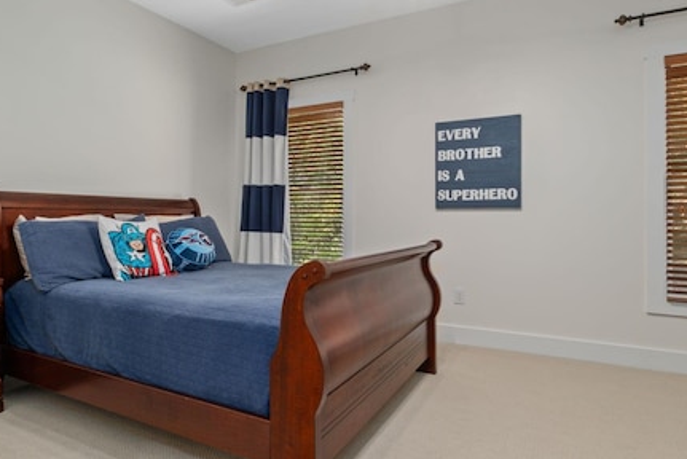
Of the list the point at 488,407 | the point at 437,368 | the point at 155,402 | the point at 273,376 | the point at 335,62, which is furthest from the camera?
the point at 335,62

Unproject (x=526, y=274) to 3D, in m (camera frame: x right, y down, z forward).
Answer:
(1.33, 0.33, 3.83)

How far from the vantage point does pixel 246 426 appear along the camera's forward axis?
1.88m

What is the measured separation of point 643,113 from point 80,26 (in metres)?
3.87

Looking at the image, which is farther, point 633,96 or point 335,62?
point 335,62

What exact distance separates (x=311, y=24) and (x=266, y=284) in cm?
262

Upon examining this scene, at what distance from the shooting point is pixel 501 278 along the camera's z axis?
392cm

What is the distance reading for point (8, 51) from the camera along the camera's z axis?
118 inches

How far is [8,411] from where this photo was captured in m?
2.54

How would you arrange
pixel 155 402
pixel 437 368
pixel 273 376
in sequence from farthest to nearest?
pixel 437 368 > pixel 155 402 > pixel 273 376

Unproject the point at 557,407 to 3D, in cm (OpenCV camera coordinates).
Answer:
(113, 94, 279)

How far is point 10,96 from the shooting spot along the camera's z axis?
3003 millimetres

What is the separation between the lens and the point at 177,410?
2.07 meters

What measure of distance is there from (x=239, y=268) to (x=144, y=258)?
0.69 m

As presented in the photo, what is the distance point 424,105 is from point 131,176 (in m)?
2.40

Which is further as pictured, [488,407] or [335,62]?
[335,62]

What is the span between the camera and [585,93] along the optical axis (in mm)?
3655

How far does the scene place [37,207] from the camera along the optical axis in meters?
3.06

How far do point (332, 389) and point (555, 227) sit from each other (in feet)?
8.23

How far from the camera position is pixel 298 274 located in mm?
1732

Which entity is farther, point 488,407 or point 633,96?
point 633,96

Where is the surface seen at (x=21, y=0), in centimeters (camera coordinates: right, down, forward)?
(-203, -144, 305)

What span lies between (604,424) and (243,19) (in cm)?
381
